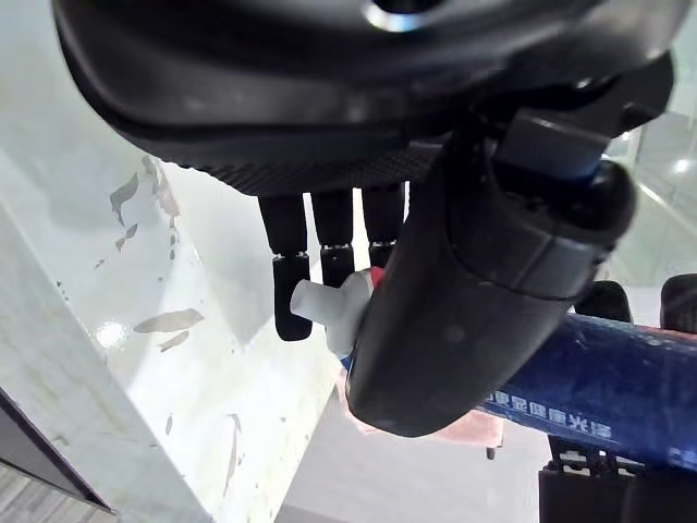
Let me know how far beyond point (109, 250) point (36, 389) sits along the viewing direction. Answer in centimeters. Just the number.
3.4
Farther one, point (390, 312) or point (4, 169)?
point (4, 169)
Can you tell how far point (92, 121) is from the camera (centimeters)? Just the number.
15.6
